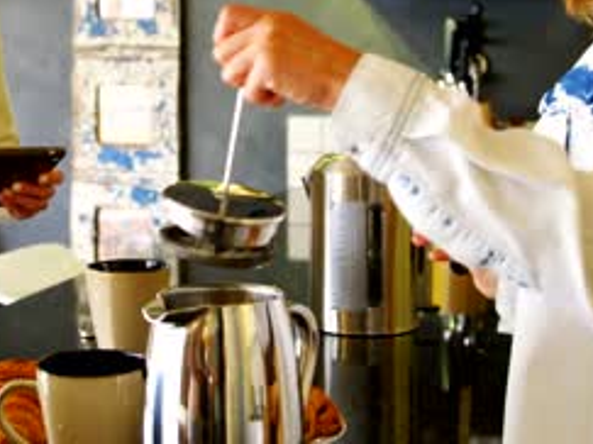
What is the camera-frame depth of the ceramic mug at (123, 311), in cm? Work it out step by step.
Edge pixels: (127, 258), (127, 351)
Real span parallel to the image plane ~ 9.8 cm
Apparent span = 351 - 258 = 93 px
Focal length ~ 1300 px
Depth = focal length * real span / apparent span = 1300 * 9.8 / 93 = 137.0 cm
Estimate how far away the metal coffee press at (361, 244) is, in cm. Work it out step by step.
Edge pixels: (343, 154), (355, 336)
Real span parallel to the image plane ~ 22.9 cm
Apparent span = sqrt((355 - 343)**2 + (336 - 154)**2) = 182 px
Depth = focal length * real span / apparent span = 1300 * 22.9 / 182 = 163.6 cm
